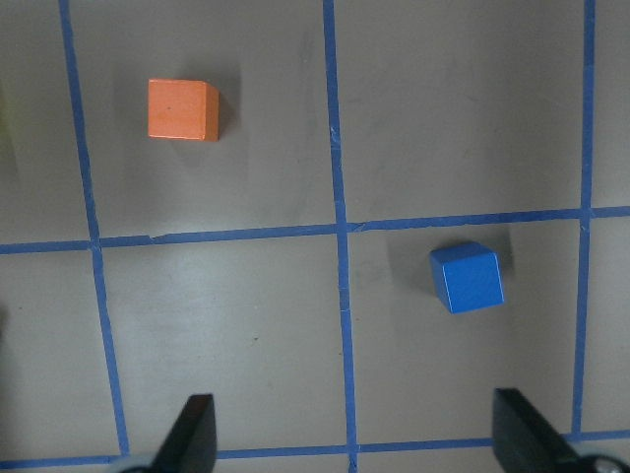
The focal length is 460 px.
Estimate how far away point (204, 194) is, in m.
0.444
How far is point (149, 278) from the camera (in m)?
0.459
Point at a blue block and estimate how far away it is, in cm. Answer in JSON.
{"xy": [467, 275], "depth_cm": 40.3}
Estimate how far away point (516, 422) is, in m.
0.128
